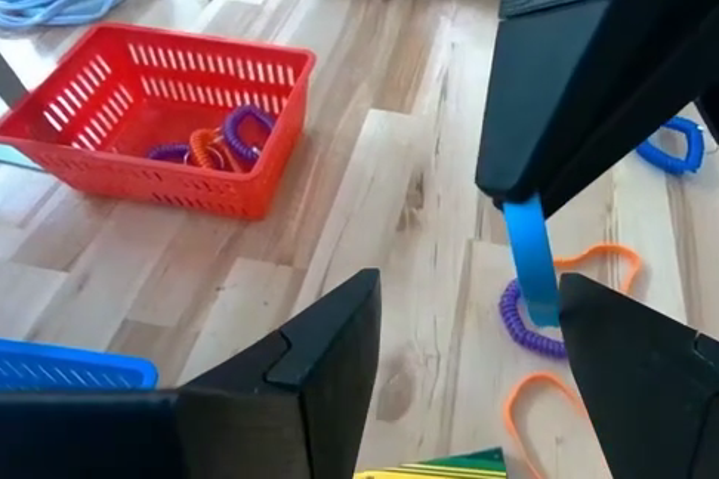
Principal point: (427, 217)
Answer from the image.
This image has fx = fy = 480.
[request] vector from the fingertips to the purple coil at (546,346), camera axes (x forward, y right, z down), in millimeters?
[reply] (145, 54, 50)
